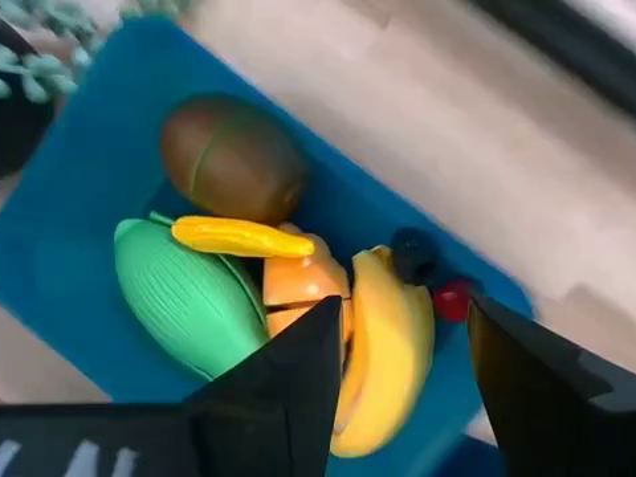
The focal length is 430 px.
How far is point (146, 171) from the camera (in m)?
0.201
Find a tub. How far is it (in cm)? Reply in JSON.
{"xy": [57, 227], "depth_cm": 18.5}
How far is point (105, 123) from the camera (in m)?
0.175
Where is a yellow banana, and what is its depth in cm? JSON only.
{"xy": [390, 351], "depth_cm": 18.3}
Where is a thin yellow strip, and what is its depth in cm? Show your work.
Pixel: (241, 237)
Endpoints: (243, 255), (246, 220)
Size in the image = sqrt((246 - 243)**2 + (255 - 220)**2) = 35 px
Actual size ~ 1.5 cm
Distance = focal length * actual size / size in the image = 430 * 1.5 / 35 = 18.4 cm
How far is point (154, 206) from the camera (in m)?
0.212
